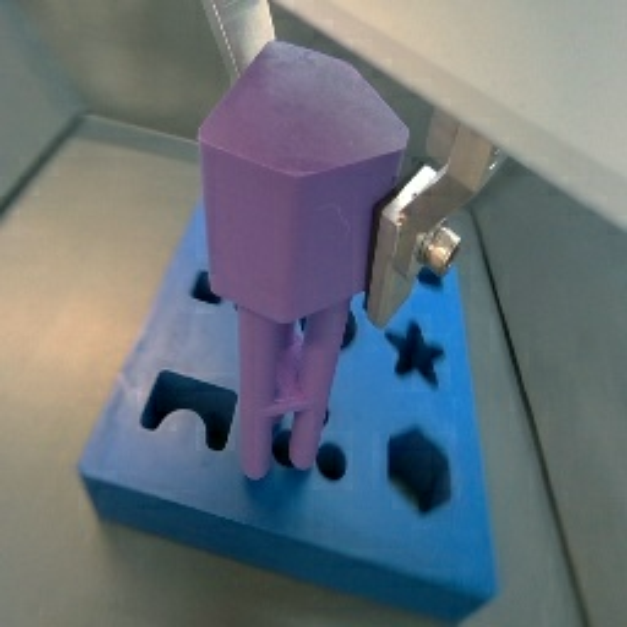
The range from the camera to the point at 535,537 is 0.274 meters.
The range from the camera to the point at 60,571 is 0.216 meters.
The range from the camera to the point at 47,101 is 0.421 meters.
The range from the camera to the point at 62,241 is 0.346 meters.
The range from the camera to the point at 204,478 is 0.207 meters.
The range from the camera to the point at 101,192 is 0.390 meters.
